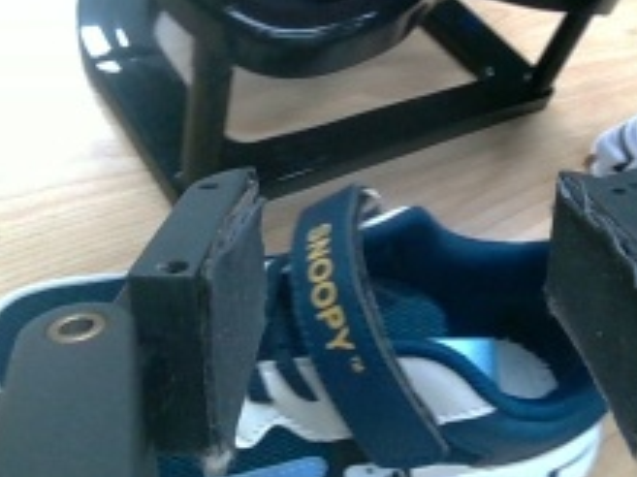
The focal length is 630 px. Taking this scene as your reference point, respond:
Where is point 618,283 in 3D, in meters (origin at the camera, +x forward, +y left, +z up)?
(0.086, -0.042, -0.006)

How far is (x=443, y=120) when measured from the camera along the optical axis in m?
0.359

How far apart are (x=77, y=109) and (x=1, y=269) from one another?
3.85 inches

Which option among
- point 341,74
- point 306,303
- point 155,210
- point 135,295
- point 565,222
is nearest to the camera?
point 135,295

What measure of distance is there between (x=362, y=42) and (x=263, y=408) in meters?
0.136

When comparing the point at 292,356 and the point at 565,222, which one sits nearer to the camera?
the point at 565,222

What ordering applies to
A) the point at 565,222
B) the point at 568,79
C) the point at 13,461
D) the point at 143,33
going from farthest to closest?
1. the point at 568,79
2. the point at 143,33
3. the point at 565,222
4. the point at 13,461

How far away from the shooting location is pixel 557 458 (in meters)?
0.205

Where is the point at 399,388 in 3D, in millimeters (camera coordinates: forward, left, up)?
(159, -21, -38)

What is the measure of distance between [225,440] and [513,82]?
367 millimetres

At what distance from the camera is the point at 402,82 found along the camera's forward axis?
1.286ft

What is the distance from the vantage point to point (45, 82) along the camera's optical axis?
32.3cm

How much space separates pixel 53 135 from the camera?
0.995 feet

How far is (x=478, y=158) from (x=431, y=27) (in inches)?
4.91

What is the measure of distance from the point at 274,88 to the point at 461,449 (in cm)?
24.1

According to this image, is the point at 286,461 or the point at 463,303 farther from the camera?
the point at 463,303

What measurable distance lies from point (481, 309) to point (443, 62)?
0.255 m

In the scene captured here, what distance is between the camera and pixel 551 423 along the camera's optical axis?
0.593ft

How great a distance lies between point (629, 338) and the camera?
0.083m

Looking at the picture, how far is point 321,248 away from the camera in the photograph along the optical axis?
0.172 metres

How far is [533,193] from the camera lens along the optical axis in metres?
0.354

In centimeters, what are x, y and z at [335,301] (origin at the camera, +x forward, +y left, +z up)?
(16.4, -0.5, -1.6)

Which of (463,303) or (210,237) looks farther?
(463,303)
